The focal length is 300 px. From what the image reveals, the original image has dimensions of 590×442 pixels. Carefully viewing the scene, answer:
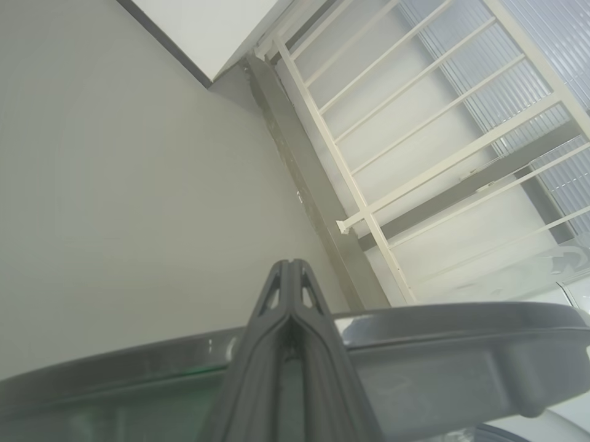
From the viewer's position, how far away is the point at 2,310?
46.4 cm

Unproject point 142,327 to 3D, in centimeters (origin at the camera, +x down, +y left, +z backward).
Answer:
(21.7, 30.8, -60.5)

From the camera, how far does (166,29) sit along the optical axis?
1.049 metres

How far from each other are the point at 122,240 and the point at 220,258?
249mm

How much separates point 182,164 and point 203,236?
0.771ft

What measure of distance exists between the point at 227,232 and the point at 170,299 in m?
0.265

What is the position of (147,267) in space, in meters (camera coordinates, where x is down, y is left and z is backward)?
(0.107, 0.328, -0.669)

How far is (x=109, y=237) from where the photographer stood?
0.641 meters

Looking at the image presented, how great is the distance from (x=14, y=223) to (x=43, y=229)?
0.046 metres

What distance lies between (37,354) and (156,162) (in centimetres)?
51.6

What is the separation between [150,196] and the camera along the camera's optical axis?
2.494 ft

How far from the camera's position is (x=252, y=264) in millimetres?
895

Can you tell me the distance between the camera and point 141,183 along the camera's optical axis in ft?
2.491

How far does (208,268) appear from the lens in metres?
0.784

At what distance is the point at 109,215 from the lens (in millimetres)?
663

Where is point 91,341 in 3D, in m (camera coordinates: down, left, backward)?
(0.216, 0.364, -0.531)

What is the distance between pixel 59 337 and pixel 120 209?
29.3cm

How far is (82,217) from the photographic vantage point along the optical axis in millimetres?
621
